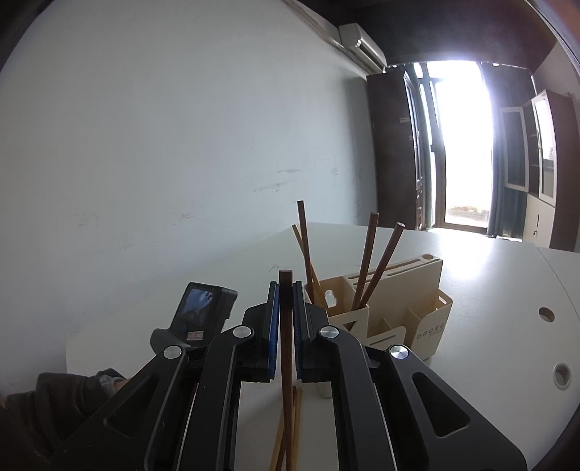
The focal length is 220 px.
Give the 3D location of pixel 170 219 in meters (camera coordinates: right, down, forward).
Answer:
(-0.441, -0.066, 0.725)

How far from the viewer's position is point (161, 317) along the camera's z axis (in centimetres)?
50.3

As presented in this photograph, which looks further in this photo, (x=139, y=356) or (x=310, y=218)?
(x=310, y=218)

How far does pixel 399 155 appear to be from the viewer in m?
1.938

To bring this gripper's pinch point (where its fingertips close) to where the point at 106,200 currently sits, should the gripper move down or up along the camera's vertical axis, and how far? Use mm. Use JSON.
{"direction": "up", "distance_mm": 154}

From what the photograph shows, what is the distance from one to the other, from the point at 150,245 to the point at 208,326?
1.973ft

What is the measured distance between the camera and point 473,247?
60.6 centimetres

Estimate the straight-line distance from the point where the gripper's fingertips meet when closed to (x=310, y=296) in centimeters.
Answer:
15.3

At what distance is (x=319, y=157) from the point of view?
1.371 m

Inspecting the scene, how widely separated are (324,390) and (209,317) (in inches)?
8.13

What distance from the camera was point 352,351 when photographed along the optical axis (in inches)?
2.84

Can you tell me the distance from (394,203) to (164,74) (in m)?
2.257

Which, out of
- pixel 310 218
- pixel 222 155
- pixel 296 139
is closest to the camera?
pixel 222 155

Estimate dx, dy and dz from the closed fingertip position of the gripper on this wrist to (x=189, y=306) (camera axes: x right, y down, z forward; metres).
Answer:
(-0.137, 0.056, 0.134)

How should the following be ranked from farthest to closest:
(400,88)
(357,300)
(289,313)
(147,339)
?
(400,88)
(147,339)
(357,300)
(289,313)

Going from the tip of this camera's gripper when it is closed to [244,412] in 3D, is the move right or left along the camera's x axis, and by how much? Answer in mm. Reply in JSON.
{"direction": "left", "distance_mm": 72}

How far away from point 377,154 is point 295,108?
1297mm

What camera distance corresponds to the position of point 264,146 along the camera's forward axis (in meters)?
1.020

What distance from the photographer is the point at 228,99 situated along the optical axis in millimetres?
812

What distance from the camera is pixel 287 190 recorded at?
1.184 meters

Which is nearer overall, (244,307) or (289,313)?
(289,313)

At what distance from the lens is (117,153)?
20.66 inches

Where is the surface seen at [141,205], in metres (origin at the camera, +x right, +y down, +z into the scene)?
(-0.512, -0.108, 0.629)

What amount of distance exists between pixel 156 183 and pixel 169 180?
5.1cm

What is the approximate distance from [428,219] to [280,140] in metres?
2.633

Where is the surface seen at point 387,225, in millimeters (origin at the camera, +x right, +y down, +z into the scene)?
(1068, -124, 2290)

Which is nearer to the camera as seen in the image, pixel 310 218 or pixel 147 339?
pixel 147 339
